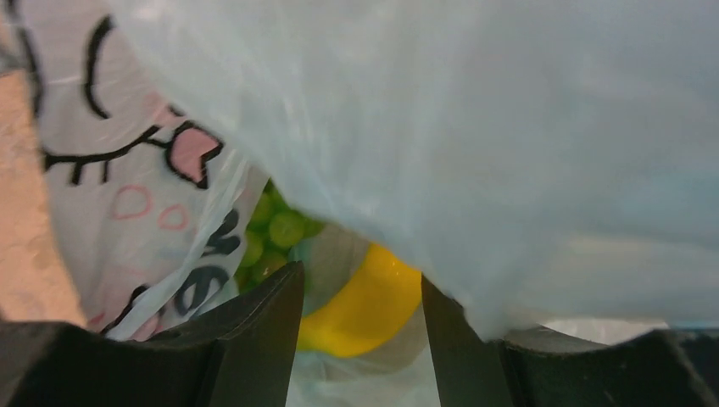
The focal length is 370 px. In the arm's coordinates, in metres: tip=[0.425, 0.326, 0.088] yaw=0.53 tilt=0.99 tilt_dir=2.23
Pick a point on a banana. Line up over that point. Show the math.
Banana: at (373, 305)
Going straight down, the gripper lands at: (376, 272)
Error right in the image ≈ -0.002 m
Error up in the image ≈ -0.016 m
Image right, in the arm's axes = (cos(yaw), sin(yaw)) = (cos(0.53), sin(0.53)) = (0.863, 0.506)
Image up, in the arm's axes = (-sin(yaw), cos(yaw)) = (-0.506, 0.863)
Move = error right · image right + error up · image up = -0.002 · (0.863, 0.506) + (-0.016) · (-0.506, 0.863) = (0.006, -0.015) m
Goal = tip + move = (0.425, 0.326) + (0.006, -0.015) = (0.431, 0.311) m
Distance to move = √(0.006² + (-0.015)²) = 0.016 m
Lined up before moving (within 0.02 m)? 0.016 < 0.02, so yes
